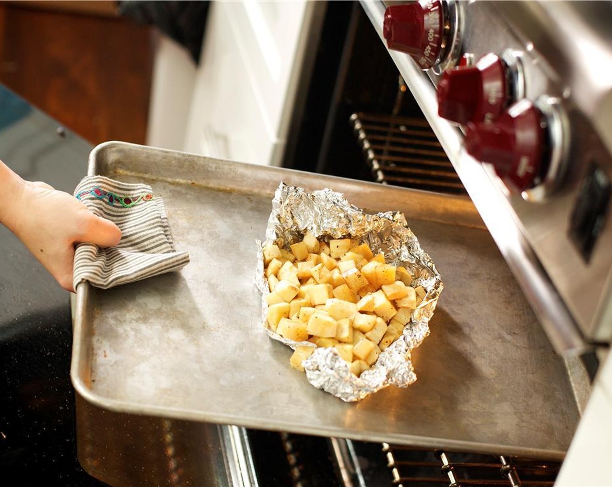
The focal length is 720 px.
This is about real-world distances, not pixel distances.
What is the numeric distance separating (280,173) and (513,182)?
53 centimetres

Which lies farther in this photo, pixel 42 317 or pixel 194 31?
pixel 194 31

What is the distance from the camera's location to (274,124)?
1.53 metres

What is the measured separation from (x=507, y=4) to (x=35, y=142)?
2.94ft

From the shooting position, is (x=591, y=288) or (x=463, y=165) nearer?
(x=591, y=288)

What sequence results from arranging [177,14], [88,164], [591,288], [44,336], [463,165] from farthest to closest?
[177,14]
[88,164]
[44,336]
[463,165]
[591,288]

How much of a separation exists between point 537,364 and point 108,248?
573 mm

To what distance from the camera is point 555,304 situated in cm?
60

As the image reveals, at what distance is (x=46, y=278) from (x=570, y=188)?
78 cm

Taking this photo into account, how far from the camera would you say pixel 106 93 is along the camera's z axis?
2932 millimetres

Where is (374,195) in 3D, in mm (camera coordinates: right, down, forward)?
(105, -73, 1108)

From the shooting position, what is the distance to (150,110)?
275cm

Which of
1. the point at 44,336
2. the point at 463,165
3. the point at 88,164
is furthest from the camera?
the point at 88,164

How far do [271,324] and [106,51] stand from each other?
8.27 ft

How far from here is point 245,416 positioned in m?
0.75

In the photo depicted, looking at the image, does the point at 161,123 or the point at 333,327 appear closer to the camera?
the point at 333,327

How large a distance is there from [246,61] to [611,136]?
133 cm

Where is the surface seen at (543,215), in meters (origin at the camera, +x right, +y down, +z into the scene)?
(0.20, -0.02, 0.61)

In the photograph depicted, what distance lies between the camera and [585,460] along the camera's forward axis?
59 centimetres

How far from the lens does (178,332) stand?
85 cm

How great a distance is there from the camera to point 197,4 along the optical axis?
6.93 feet

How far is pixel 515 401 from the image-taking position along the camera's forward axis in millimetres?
876

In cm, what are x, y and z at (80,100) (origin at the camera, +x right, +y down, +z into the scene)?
(-90, -57, 287)
